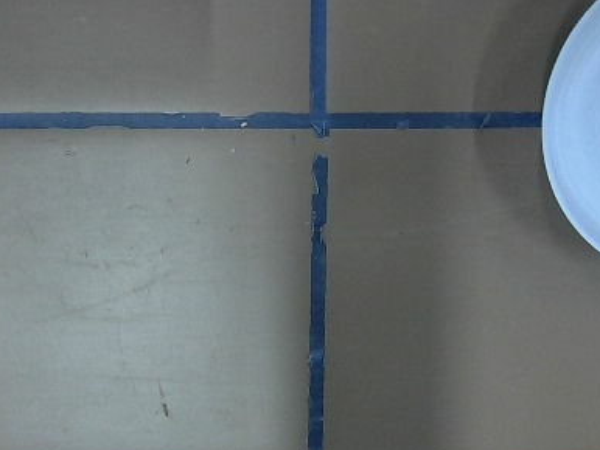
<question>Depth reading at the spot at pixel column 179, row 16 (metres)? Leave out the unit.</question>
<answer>0.452</answer>
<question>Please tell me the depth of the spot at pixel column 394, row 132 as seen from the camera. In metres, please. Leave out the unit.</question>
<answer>0.475</answer>
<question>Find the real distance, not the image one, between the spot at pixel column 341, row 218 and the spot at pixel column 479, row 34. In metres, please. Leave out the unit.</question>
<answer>0.145</answer>
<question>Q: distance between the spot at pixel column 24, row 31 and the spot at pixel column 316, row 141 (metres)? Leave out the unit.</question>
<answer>0.195</answer>
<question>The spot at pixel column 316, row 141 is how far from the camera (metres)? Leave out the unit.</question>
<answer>0.473</answer>
